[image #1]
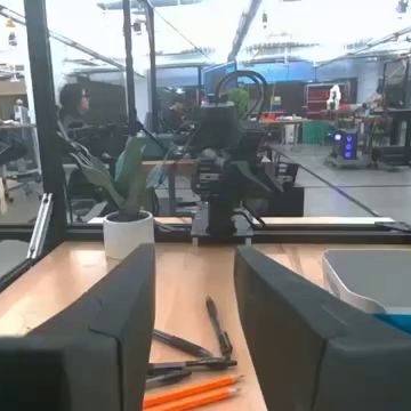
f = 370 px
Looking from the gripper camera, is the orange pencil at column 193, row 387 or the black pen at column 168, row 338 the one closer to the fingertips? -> orange pencil
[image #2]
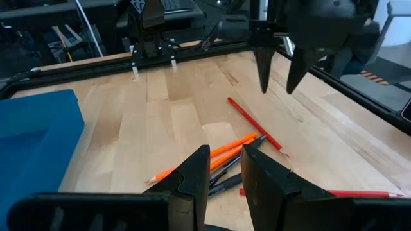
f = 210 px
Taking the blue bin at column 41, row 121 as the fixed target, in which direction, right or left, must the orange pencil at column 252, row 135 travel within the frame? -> left
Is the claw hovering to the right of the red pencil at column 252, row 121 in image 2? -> no
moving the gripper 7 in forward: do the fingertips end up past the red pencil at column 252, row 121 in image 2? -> no
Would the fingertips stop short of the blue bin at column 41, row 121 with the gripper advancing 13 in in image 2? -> no
